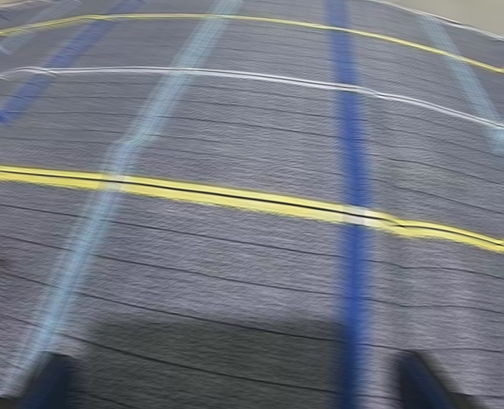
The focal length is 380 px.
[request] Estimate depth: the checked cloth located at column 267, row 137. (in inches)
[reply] It's about 7.2 in away.
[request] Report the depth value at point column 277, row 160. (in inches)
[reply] About 6.7 in from the camera.
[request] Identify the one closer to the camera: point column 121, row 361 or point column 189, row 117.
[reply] Looks like point column 121, row 361.
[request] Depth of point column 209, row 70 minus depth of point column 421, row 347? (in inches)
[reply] It's 4.7 in farther away.
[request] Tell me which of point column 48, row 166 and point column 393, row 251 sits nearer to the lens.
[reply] Should be point column 393, row 251.
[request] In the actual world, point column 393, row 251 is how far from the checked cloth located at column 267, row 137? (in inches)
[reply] 3.2 in or so.
